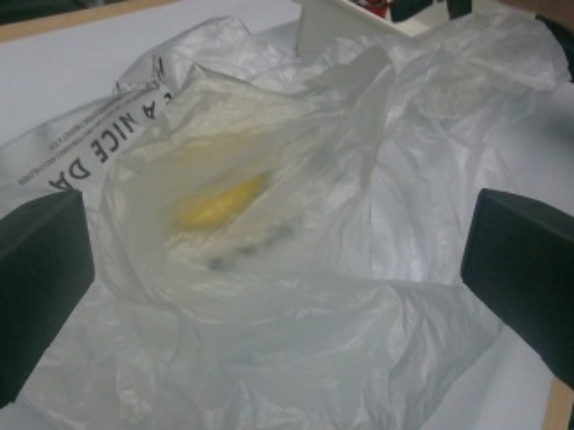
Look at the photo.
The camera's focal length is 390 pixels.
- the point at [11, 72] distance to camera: 31.4 centimetres.
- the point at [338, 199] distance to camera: 17.5 centimetres.
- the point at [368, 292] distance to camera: 14.7 centimetres.
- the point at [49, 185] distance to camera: 20.2 centimetres.
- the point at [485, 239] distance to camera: 8.6 centimetres.
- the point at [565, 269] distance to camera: 7.0 centimetres.
